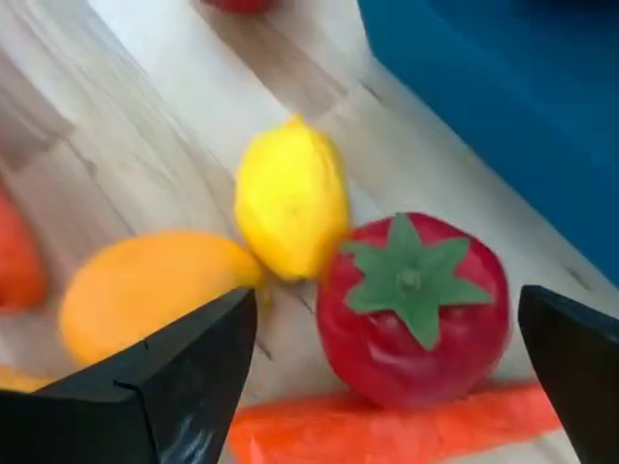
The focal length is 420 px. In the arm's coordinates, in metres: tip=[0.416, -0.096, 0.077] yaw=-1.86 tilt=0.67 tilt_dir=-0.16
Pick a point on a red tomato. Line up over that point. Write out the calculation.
Red tomato: pixel (412, 307)
Spot straight below the gripper: (392, 314)
Error right in the image ≈ 0.006 m
Error up in the image ≈ 0.002 m
Image right, in the arm's axes = (cos(yaw), sin(yaw)) = (cos(-1.86), sin(-1.86)) = (-0.285, -0.958)
Image up, in the arm's axes = (-sin(yaw), cos(yaw)) = (0.958, -0.285)
Move = error right × image right + error up × image up = 0.006 × (-0.285, -0.958) + 0.002 × (0.958, -0.285) = (0.000, -0.006) m
New position = tip + move = (0.416, -0.096) + (0.000, -0.006) = (0.416, -0.102) m
Distance to move = √(0.000² + (-0.006)²) = 0.006 m
Already lined up (within 0.02 m)? 0.006 < 0.02, so yes
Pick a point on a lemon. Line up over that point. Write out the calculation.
Lemon: pixel (290, 195)
Spot straight below the gripper: (392, 314)
Error right in the image ≈ -0.036 m
Error up in the image ≈ 0.045 m
Image right, in the arm's axes = (cos(yaw), sin(yaw)) = (cos(-1.86), sin(-1.86)) = (-0.285, -0.958)
Image up, in the arm's axes = (-sin(yaw), cos(yaw)) = (0.958, -0.285)
Move = error right × image right + error up × image up = -0.036 × (-0.285, -0.958) + 0.045 × (0.958, -0.285) = (0.053, 0.022) m
New position = tip + move = (0.416, -0.096) + (0.053, 0.022) = (0.469, -0.074) m
Distance to move = √(0.053² + 0.022²) = 0.057 m
Already lined up (within 0.02 m)? 0.057 ≥ 0.02, so no
